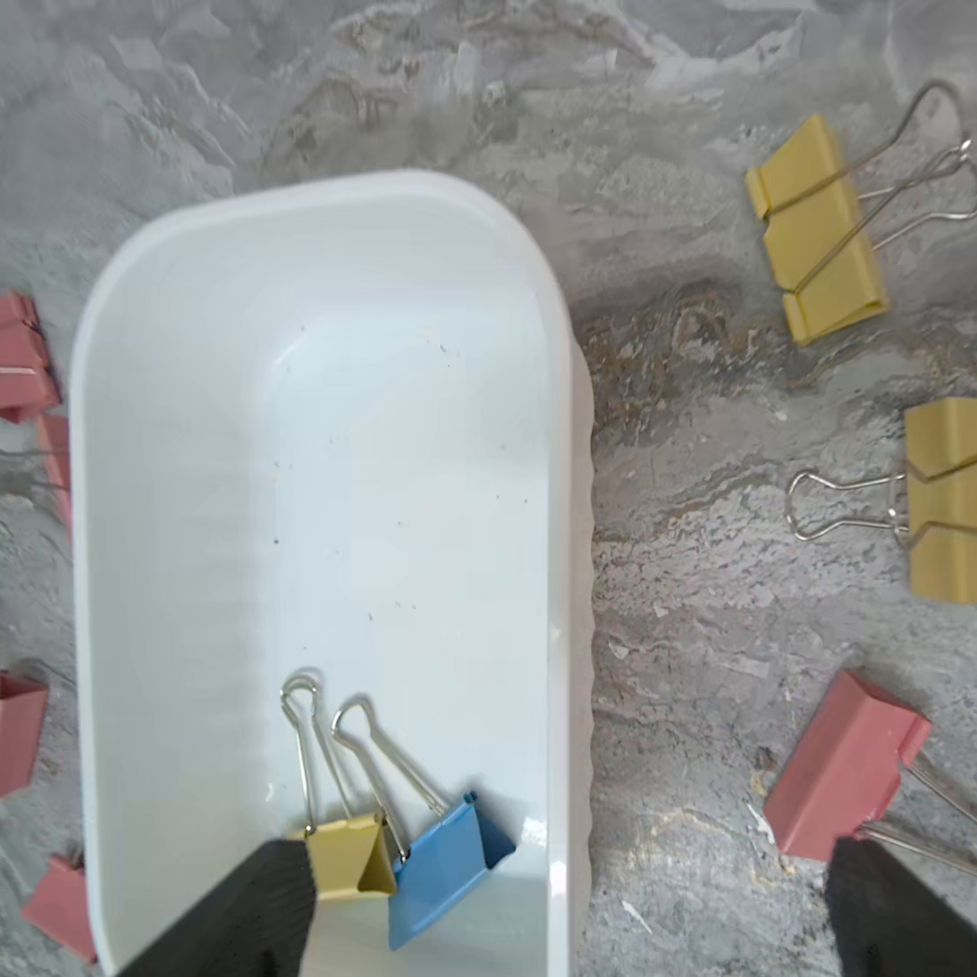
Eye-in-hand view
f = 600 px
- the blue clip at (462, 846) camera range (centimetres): 21.1
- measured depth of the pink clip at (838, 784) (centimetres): 17.2
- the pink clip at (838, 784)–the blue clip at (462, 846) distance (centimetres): 12.7
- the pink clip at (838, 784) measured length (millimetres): 52
